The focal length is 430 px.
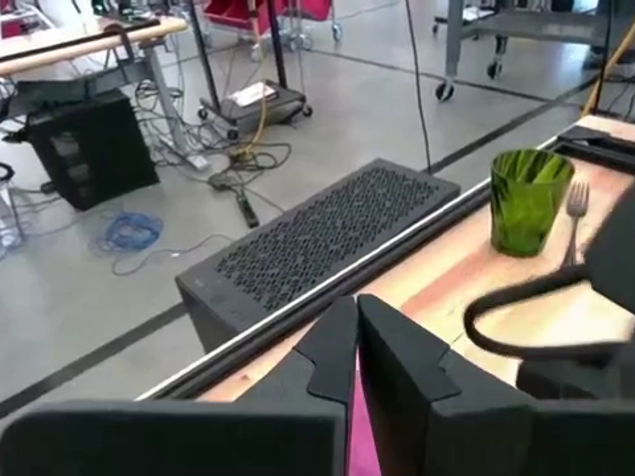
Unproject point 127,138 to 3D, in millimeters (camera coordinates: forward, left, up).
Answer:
(2279, 1007, 530)

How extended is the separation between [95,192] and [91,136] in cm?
30.6

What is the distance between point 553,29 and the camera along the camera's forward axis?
2671 mm

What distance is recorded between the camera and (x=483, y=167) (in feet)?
7.295

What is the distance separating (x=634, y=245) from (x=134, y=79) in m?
2.555

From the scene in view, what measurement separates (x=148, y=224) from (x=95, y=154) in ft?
1.633

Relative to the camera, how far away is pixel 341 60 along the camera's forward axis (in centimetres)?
399.3

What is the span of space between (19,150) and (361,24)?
3607 millimetres

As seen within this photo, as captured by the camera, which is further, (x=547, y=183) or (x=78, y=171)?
(x=78, y=171)

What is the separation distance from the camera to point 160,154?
107.07 inches

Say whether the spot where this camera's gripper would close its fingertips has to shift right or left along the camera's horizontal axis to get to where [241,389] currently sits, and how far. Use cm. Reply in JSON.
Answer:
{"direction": "left", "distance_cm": 9.0}

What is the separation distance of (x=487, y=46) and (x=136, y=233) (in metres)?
3.242

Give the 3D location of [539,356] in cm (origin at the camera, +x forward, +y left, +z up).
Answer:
(29.3, -15.3, -8.2)

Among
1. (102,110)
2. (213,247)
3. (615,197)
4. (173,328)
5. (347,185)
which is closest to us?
(615,197)

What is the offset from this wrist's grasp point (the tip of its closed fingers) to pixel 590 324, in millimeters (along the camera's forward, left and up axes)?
(344, -282, -73)

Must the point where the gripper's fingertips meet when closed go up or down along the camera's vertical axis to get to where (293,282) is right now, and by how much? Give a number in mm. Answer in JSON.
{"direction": "down", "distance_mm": 60}

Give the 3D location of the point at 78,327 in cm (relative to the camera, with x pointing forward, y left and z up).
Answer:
(160.5, 89.8, -33.6)

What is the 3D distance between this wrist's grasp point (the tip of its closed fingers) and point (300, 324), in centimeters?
40.3

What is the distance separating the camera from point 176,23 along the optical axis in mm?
2078

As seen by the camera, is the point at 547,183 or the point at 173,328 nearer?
the point at 547,183

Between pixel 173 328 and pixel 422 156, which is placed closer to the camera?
pixel 173 328

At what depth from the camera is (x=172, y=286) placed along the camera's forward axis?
1732 millimetres

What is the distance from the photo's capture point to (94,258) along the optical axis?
6.391ft

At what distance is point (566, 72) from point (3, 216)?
12.278 ft

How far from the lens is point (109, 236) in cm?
207.3

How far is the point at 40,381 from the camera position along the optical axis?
1423mm

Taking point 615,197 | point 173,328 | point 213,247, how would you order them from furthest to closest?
point 213,247 → point 173,328 → point 615,197
